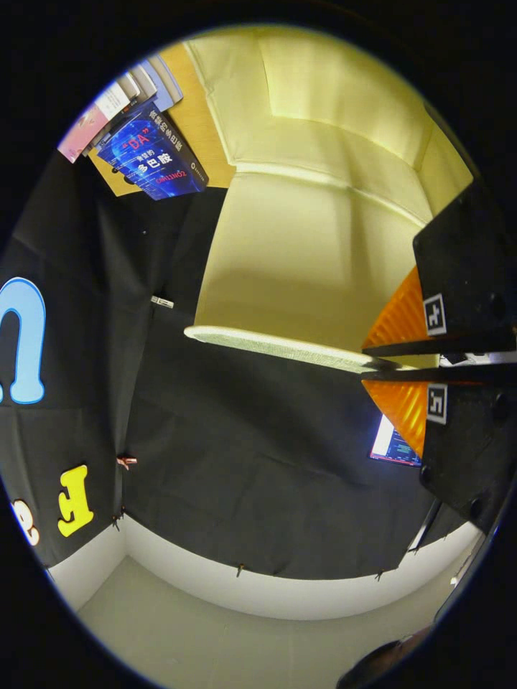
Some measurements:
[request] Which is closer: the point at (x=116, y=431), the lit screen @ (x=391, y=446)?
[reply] the lit screen @ (x=391, y=446)
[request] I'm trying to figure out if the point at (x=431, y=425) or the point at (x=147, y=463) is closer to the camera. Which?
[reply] the point at (x=431, y=425)
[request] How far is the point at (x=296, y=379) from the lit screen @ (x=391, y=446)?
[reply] 46.2 cm
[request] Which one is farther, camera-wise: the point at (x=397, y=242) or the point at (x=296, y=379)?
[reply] the point at (x=296, y=379)
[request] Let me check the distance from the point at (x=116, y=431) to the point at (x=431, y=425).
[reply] 117.5 cm
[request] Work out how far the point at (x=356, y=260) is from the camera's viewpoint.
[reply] 17.7 cm
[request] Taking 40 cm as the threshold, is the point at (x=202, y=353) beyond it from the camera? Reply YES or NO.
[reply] YES
